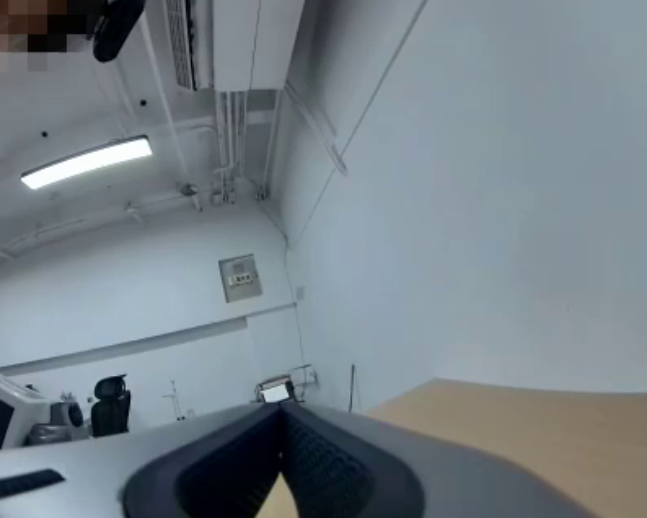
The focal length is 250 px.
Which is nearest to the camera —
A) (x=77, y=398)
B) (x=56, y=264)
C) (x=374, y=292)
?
(x=374, y=292)

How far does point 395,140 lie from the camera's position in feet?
3.64

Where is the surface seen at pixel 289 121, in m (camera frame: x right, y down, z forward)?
(-0.286, -1.306, 2.187)

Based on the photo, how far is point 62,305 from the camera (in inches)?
81.01

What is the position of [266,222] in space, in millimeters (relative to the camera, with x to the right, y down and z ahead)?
(-752, -502, 3230)

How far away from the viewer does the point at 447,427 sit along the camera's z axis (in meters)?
0.64

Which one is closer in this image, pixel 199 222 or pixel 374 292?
pixel 374 292

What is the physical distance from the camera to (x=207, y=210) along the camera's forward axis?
119.18 inches

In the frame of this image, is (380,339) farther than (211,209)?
No

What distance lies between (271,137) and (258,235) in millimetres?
1270

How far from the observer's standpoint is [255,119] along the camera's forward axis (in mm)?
2216

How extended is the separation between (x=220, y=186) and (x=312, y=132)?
1.51m

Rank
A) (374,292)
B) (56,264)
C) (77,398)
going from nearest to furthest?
(374,292), (77,398), (56,264)

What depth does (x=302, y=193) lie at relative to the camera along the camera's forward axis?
90.51 inches

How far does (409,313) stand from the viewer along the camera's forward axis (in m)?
1.26

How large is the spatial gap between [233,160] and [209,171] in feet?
1.48

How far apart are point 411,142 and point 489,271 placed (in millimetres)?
609

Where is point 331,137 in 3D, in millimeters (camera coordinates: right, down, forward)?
(74, -847, 1669)

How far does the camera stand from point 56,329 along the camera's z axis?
1.94 metres

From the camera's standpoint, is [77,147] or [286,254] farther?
[286,254]

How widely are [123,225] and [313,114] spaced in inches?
108.03

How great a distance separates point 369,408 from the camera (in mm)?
1802

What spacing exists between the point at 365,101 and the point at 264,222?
2.28 meters
